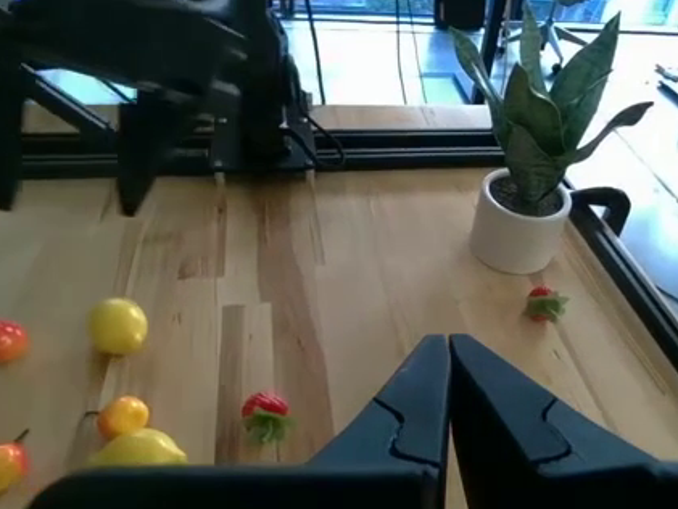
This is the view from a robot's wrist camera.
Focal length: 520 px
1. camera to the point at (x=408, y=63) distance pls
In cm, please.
306 cm
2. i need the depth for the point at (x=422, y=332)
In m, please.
0.47 m
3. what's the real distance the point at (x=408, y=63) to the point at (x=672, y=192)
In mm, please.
1632 mm
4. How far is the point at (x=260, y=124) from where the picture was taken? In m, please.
0.63 m
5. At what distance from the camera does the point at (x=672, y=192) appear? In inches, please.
86 in
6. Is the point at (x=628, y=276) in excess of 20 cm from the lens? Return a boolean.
True
